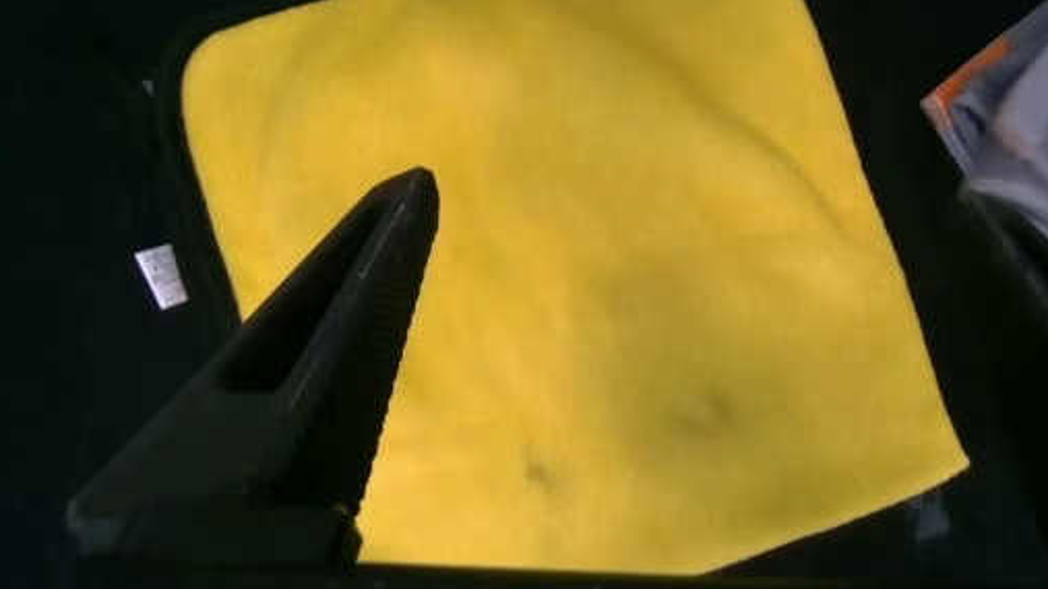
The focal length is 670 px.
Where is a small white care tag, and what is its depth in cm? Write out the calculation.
Position in the image: (160, 271)
Endpoints: (152, 249), (171, 308)
Apparent size = sqrt((171 - 152)**2 + (308 - 249)**2) = 62 px
Physical size ~ 2.5 cm
Distance from the camera = focal length * physical size / apparent size = 670 * 2.5 / 62 = 27.0 cm
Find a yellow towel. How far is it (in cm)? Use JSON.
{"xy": [577, 253], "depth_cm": 27.7}
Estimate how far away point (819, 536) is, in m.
0.280
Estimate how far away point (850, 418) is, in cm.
28.1
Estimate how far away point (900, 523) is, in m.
0.283
